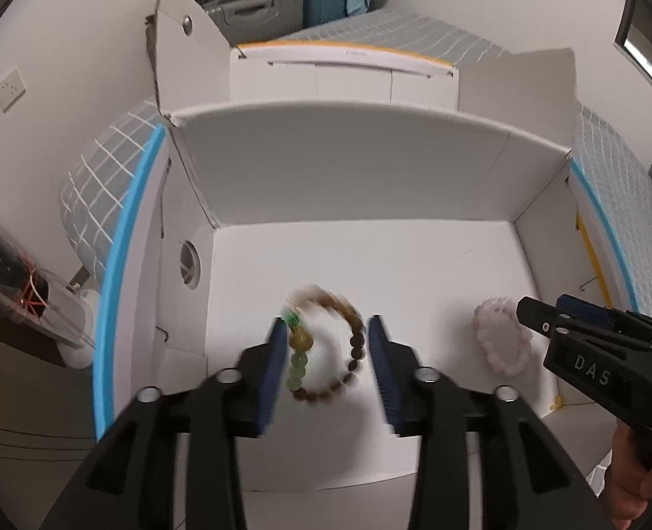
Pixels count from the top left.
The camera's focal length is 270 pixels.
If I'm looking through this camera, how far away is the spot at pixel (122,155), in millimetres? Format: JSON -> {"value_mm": 266}
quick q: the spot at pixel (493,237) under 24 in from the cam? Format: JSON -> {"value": true}
